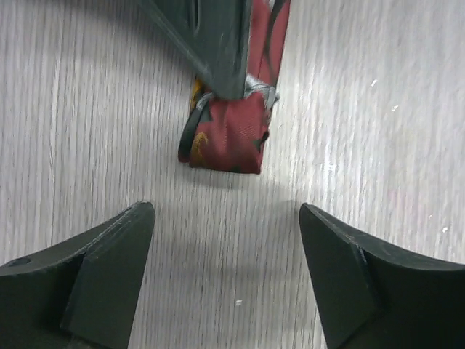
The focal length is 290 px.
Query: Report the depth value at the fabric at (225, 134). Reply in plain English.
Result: Roughly 0.133 metres from the viewpoint.
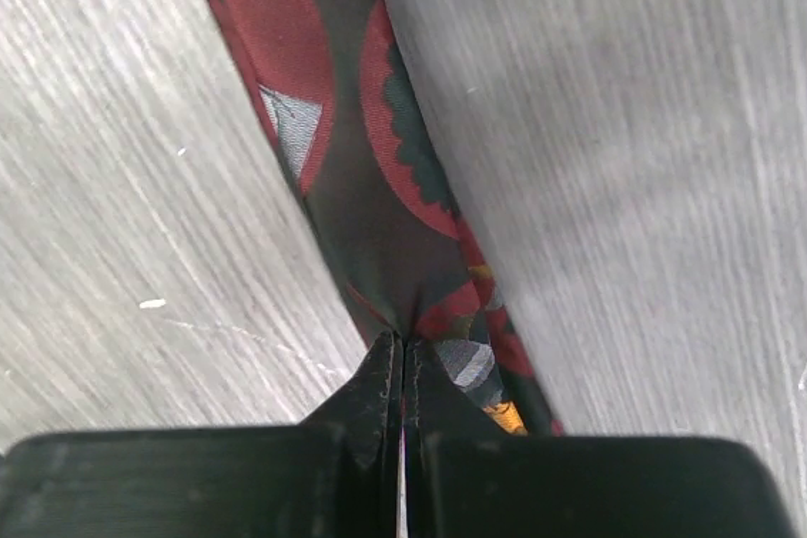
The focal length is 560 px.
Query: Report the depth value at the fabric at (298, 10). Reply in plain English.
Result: Roughly 0.140 metres from the viewpoint.
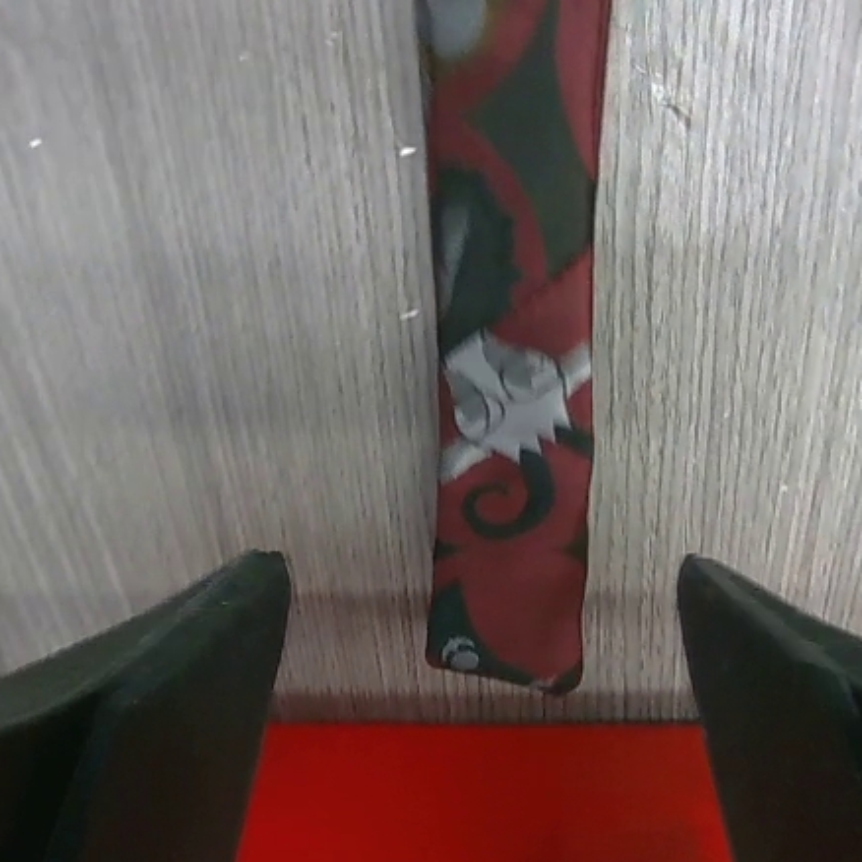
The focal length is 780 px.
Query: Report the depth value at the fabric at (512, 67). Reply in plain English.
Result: Roughly 0.130 metres from the viewpoint.
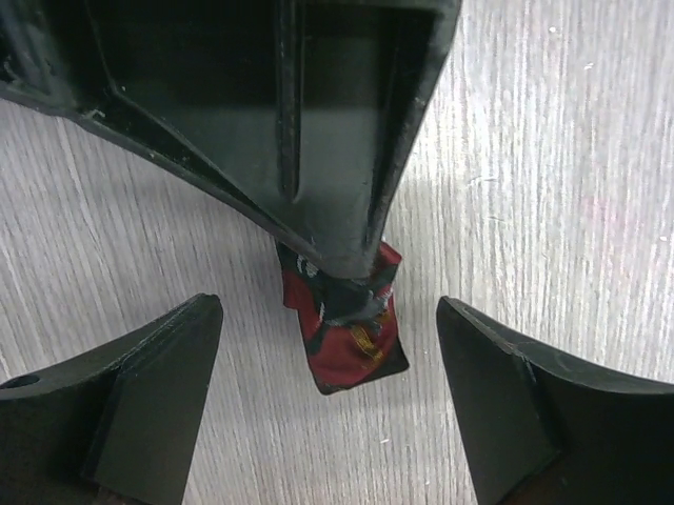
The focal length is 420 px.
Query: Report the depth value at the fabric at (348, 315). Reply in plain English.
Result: Roughly 0.127 metres from the viewpoint.
